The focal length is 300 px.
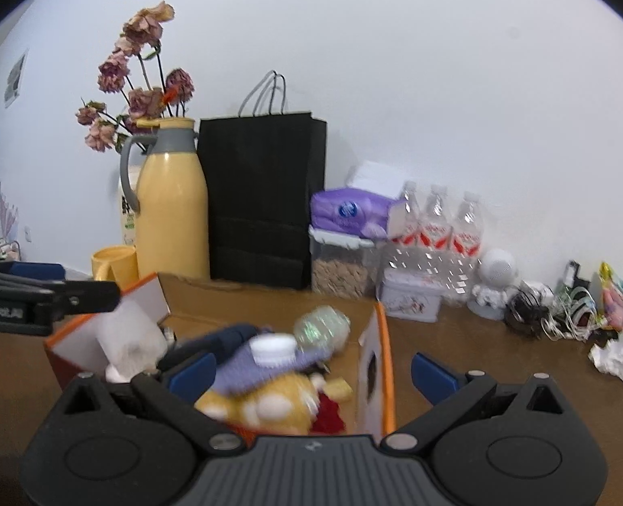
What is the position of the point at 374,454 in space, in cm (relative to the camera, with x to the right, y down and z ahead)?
(1.2, 3.9, 4.8)

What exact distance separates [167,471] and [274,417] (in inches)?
6.22

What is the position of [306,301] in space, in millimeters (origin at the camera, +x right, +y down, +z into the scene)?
(-7, 62, 382)

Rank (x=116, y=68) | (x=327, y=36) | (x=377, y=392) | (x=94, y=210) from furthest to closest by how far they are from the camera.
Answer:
(x=94, y=210) > (x=327, y=36) > (x=116, y=68) > (x=377, y=392)

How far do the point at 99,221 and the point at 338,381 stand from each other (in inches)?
38.18

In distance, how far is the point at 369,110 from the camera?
21.49 inches

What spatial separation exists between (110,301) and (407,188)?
48.2 centimetres

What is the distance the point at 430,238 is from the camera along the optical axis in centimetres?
52.3

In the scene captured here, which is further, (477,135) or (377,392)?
(477,135)

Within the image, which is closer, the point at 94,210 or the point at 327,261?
the point at 327,261

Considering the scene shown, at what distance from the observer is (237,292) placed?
39.6 cm

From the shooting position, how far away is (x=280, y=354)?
0.24 meters

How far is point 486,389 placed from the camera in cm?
7.1

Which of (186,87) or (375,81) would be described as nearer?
(186,87)

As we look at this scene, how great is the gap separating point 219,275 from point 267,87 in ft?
1.39

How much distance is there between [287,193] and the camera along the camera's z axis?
517 mm

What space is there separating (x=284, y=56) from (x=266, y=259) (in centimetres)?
45.0

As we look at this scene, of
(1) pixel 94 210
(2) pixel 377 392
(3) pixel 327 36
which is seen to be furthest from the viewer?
(1) pixel 94 210

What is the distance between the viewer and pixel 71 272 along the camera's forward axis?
3.158 feet

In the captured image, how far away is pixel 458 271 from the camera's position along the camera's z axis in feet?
1.72

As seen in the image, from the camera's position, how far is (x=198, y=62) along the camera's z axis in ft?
2.02

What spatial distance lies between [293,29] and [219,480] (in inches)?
29.03

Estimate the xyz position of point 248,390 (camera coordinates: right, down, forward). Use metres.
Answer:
(-0.047, 0.100, 0.201)
